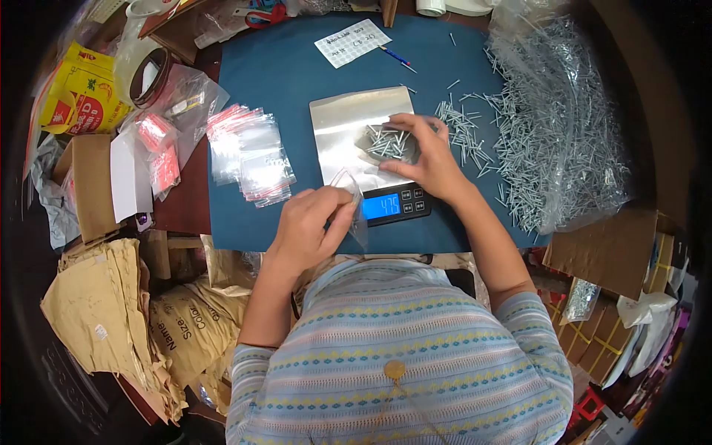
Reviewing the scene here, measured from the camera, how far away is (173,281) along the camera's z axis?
28.15 inches

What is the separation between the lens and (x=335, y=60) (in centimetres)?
33.7

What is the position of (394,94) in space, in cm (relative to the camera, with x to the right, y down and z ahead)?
(6.0, -19.8, 31.6)

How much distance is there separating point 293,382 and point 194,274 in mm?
985

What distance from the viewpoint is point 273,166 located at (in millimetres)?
359

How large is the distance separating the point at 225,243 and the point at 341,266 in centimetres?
41.9

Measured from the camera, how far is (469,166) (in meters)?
0.36

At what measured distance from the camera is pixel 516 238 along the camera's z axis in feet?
1.27

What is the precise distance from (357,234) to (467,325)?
17.1 cm

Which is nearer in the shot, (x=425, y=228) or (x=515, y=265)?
(x=515, y=265)

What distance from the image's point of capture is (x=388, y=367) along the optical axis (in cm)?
17.4

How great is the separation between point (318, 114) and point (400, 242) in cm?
25.2

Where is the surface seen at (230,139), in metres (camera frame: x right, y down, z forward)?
(-0.222, -0.144, 0.342)

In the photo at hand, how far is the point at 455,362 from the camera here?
16.4 centimetres

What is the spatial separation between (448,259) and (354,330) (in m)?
0.29

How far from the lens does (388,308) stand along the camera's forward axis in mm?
221

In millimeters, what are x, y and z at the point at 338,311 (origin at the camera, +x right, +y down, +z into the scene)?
(-18, 92, 220)

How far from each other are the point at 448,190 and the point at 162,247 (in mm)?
761

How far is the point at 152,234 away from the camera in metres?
0.49
